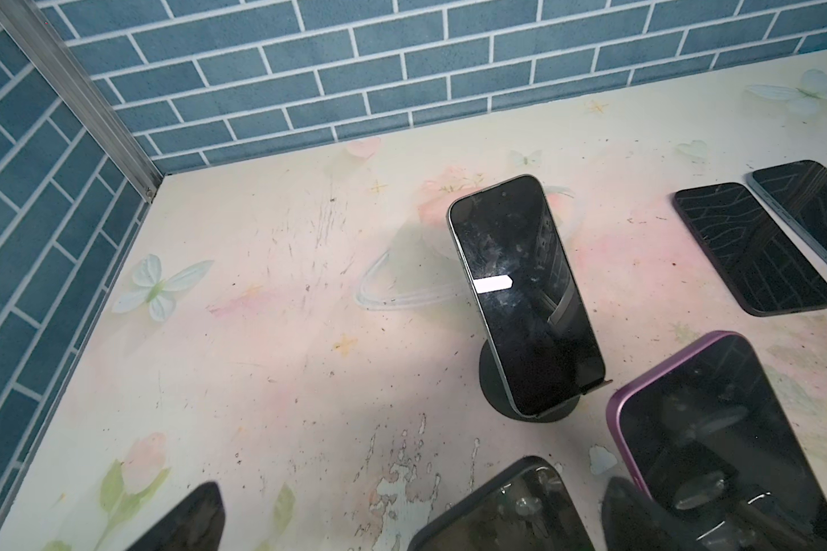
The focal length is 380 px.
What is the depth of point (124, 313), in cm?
44.5
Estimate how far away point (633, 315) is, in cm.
34.9
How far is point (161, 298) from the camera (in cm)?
45.0
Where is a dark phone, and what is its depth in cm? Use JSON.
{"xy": [522, 292], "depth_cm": 26.3}
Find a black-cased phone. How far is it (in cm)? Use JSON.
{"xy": [510, 528], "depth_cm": 15.4}
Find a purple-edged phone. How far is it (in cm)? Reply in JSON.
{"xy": [718, 434], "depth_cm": 16.1}
